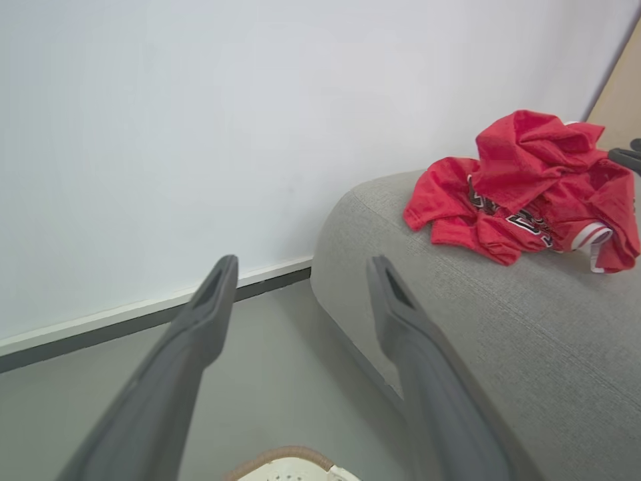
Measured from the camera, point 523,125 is 402 mm away.
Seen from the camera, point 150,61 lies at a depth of 410 mm.
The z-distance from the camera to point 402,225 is 472 mm.
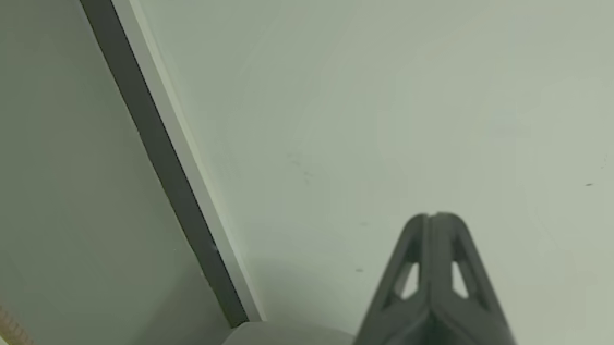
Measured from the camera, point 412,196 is 704 mm away.
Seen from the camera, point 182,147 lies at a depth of 745 mm.
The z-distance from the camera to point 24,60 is 629 mm.
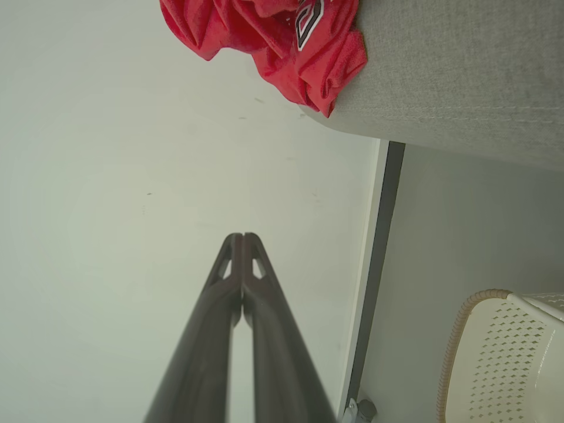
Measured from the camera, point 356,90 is 267 mm away.
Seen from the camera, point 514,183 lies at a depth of 469 mm.
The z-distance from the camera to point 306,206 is 697 mm.
